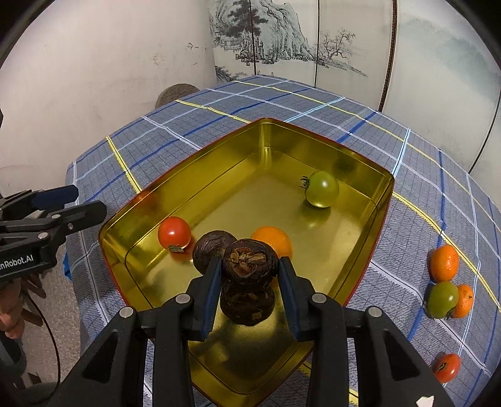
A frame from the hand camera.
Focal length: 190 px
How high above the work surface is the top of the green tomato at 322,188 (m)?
~0.034m

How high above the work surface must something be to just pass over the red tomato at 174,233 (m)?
~0.028m

